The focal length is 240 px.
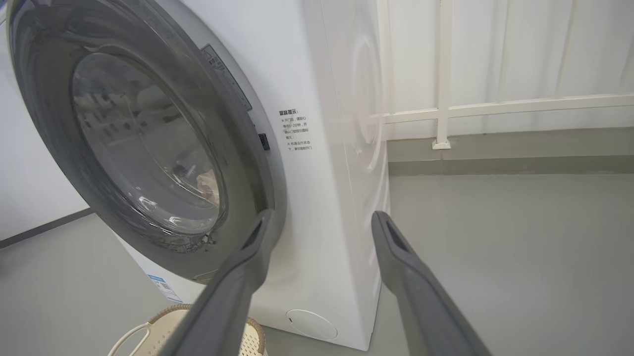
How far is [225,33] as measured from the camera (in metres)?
0.239

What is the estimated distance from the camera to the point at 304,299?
419 millimetres

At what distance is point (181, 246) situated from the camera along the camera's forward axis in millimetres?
416

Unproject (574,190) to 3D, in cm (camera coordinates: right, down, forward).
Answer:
(82.4, 4.3, 75.1)

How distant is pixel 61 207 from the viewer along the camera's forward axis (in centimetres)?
132.9

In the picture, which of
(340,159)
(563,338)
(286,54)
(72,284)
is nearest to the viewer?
(286,54)

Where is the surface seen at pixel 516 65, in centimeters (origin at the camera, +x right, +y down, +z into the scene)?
(71.1, -39.8, 84.5)

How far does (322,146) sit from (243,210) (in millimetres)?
125

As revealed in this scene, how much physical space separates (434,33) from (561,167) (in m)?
0.651

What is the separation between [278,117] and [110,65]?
0.278 metres

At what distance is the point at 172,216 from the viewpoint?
0.458 m

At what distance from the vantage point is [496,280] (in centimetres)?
54.2

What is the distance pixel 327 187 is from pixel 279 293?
0.262m

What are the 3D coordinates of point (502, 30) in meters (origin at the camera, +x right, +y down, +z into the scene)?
(0.635, -0.504, 0.810)

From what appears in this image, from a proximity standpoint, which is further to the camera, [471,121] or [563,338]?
[471,121]

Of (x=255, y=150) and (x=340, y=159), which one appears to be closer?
(x=255, y=150)

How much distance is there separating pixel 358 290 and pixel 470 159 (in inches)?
30.78

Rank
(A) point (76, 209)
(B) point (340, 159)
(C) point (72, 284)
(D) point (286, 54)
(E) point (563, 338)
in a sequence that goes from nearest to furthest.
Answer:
(D) point (286, 54), (B) point (340, 159), (E) point (563, 338), (C) point (72, 284), (A) point (76, 209)

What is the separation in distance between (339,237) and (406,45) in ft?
2.897

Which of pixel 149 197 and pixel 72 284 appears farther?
pixel 72 284

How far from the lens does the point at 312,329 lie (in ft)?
1.523

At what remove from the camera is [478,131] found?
1026 mm

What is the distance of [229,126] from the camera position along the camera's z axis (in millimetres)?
241
